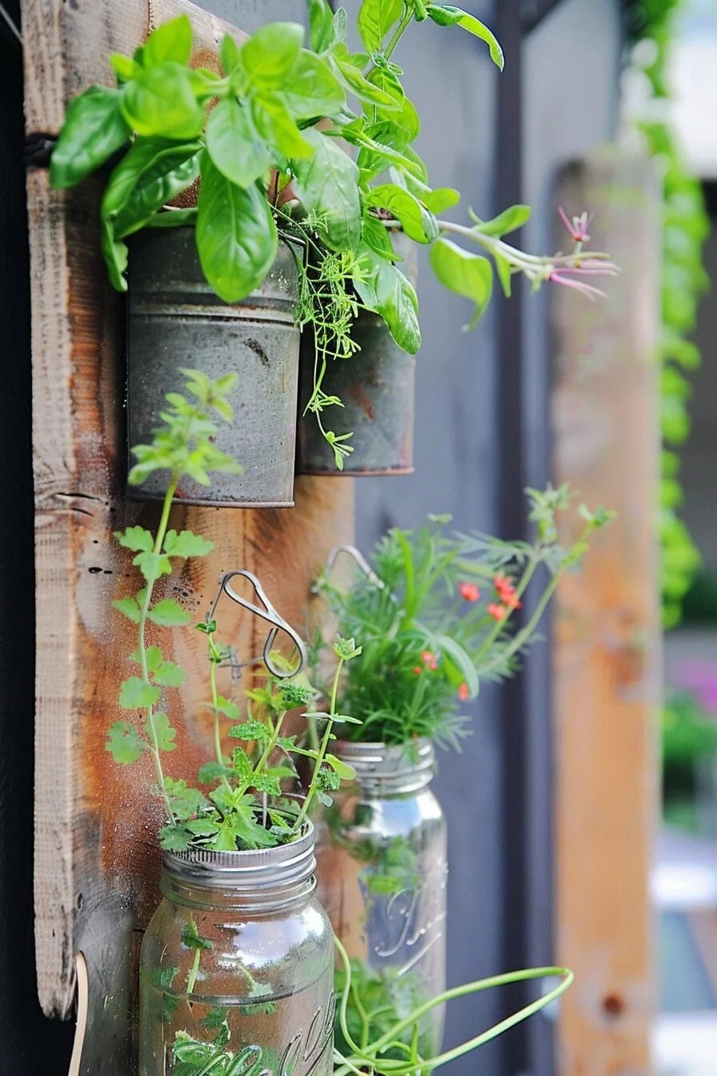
**Question:** how long is the thing, the second glass mason jar located at <388, 877>
1) 18.7 cm 2) 30.5 cm
**Answer:** 1)

**Question:** Check whether the width of the oregano sprig located at <157, 563> is under 9 cm.
1) No 2) Yes
**Answer:** 2)

**Question:** Estimate, in the real 3D scene, the distance from the oregano sprig located at <157, 563> to the second glass mason jar located at <388, 877>.
1) 30.2 cm 2) 53.8 cm
**Answer:** 1)

**Question:** Can you estimate how long the metal mason jar lid located at <248, 867> is?
1) 3.5 cm 2) 0.9 cm 3) 7.0 cm 4) 1.7 cm
**Answer:** 3)

**Question:** From this vantage point, how far off is the metal mason jar lid located at <248, 867>?
1) 150.8 cm 2) 74.3 cm
**Answer:** 2)

